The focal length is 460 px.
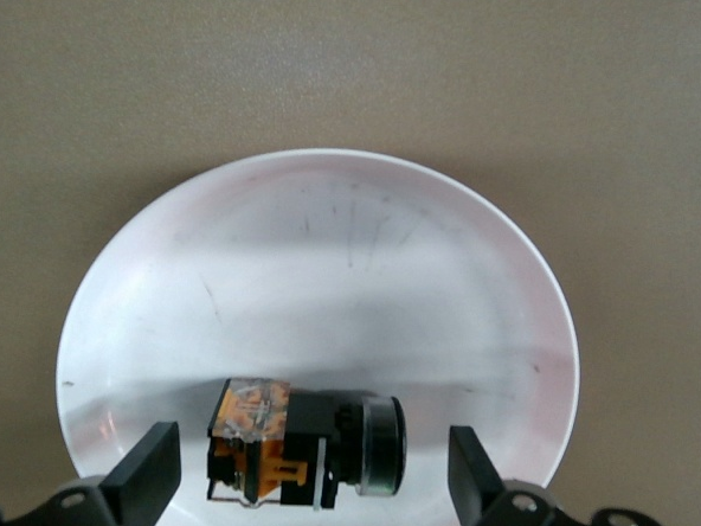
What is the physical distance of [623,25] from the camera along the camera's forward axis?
0.152 m

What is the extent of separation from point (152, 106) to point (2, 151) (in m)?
0.053

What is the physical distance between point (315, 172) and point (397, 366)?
8.1 centimetres

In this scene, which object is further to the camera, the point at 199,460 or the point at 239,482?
the point at 199,460

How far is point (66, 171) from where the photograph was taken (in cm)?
15.5

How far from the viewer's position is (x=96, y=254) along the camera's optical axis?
0.163 metres

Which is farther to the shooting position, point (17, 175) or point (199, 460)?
point (199, 460)

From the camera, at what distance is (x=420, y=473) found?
0.632 ft

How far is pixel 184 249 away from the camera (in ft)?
0.521

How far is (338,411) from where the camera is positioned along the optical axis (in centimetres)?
16.4

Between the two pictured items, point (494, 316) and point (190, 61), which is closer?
point (190, 61)

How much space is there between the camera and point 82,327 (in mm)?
153

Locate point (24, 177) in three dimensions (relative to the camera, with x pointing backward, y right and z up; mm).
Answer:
(-154, -111, 29)

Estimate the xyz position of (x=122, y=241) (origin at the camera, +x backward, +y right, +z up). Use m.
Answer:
(-0.144, -0.072, 0.007)

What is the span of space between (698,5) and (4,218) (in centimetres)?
24.5

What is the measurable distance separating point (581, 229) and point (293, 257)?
0.353ft

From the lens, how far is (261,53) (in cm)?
14.9

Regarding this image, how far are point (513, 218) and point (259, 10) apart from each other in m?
0.111

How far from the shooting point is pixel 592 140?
6.37 inches

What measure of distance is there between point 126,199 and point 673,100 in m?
0.194

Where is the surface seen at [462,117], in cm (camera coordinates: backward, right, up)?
(-15.7, 3.8, 5.0)
